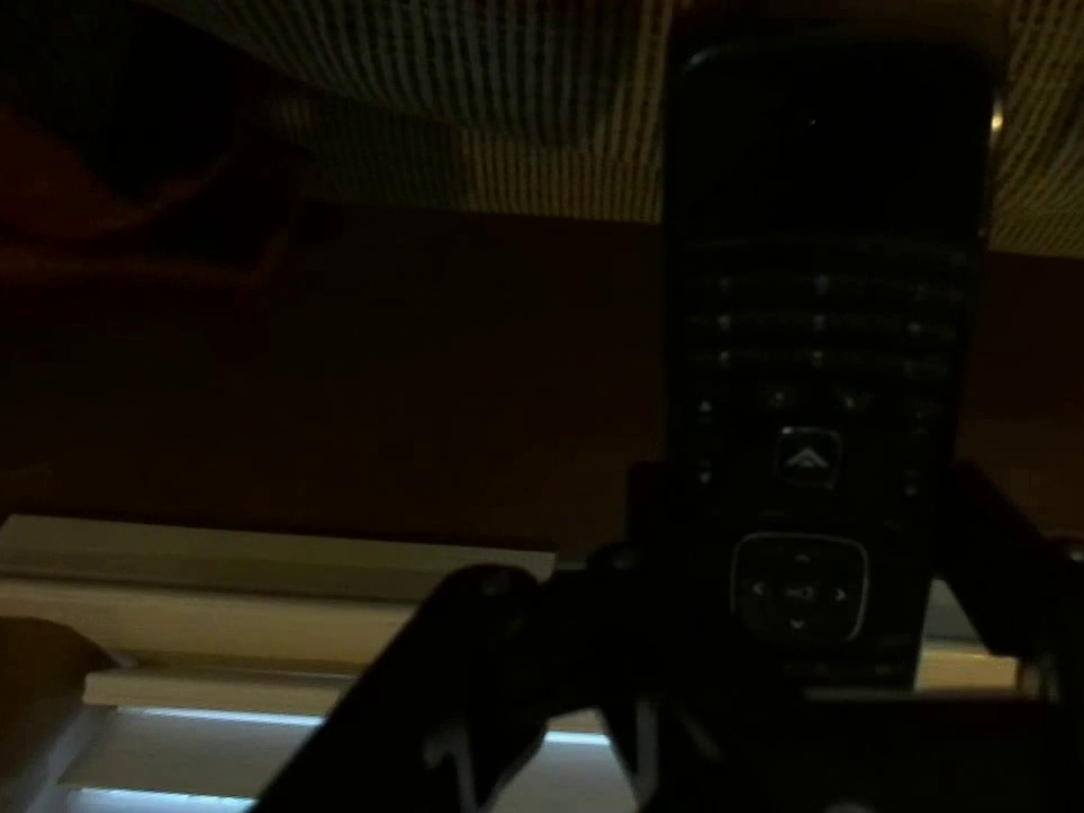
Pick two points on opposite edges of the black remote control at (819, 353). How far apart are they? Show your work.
Physical size ≈ 4.9 cm
Edge pixels: (667, 345), (962, 361)
Size in the image = √((962 - 667)² + (361 - 345)²) = 295 px
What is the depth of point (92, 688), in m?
0.461
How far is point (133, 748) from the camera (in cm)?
46.6
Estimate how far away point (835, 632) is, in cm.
15.6
